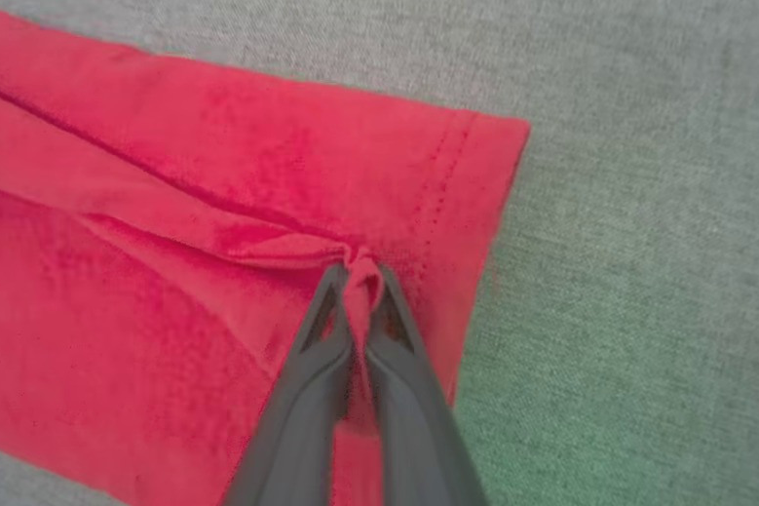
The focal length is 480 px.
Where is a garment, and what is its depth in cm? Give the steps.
Location: (20, 233)
Edge pixels: (41, 466), (128, 48)
Apparent size = √((128 - 41)² + (466 - 48)²) = 427 px
True size ≈ 12.7 cm
Depth = focal length · true size / apparent size = 480 · 12.7 / 427 = 14.3 cm
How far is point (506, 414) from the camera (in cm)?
11.9
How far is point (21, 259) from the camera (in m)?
0.145
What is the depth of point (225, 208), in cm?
13.0
